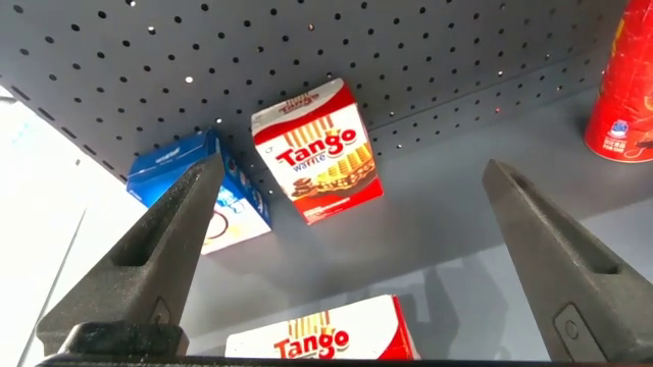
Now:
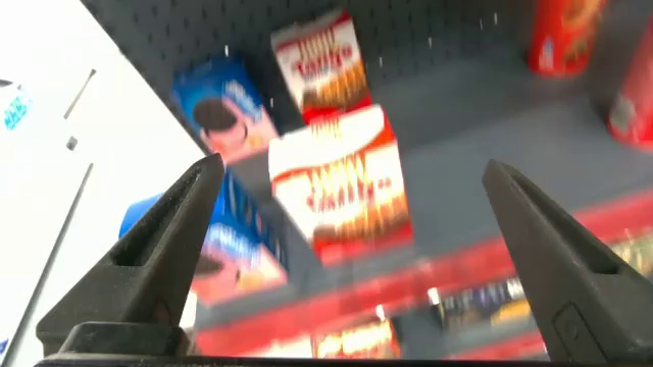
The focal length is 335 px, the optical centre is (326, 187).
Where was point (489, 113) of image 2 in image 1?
hidden
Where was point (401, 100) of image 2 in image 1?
[418, 181]
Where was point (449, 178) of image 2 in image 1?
[484, 320]
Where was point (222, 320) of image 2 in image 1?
out of view
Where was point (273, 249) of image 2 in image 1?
out of view
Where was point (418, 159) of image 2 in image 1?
[441, 281]
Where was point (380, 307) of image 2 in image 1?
out of view
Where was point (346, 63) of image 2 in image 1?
[348, 148]
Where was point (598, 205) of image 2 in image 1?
out of view
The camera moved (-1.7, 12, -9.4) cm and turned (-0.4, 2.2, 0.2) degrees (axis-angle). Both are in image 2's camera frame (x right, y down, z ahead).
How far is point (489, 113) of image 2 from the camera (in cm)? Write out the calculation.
In image 1: hidden, so can't triangulate
Estimated depth ≈ 42.9 cm
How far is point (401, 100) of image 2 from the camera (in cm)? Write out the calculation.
In image 1: (418, 181)
Lens distortion: small
Corrected for the turn = (418, 181) rotated by (0.4, -2.2, -0.2) degrees = (404, 178)
Disparity in y = 178 - 100 = 78 px
Pixels from centre = 178 - 187 = -9 px
Depth = (focal length × move down - pixels from centre × move ahead) / disparity = (335 × 12 - (-9) × (-9.4)) / 78 = (4020 - 84.6) / 78 = 3935.4 / 78 = 50.5 cm
